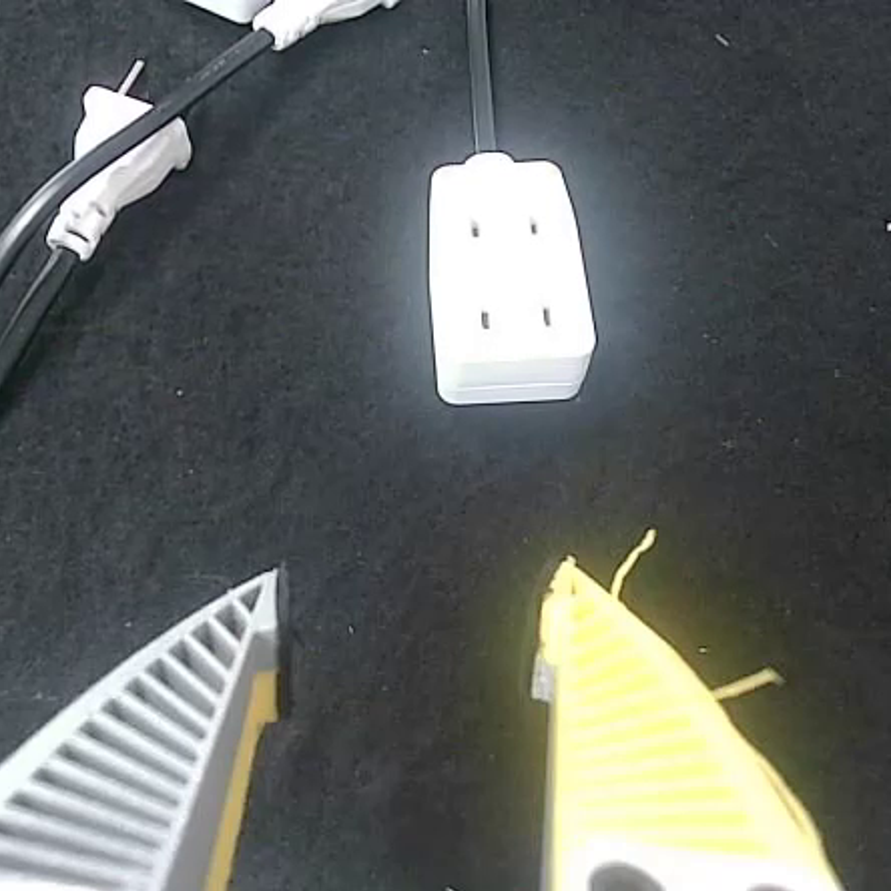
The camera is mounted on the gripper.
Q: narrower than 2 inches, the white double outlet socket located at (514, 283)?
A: yes
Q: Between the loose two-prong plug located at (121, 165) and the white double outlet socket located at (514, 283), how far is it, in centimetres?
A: That's roughly 8.8 centimetres.
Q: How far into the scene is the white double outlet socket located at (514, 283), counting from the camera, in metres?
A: That's 0.176 metres.
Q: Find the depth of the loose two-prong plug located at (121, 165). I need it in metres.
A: Close to 0.195 metres.
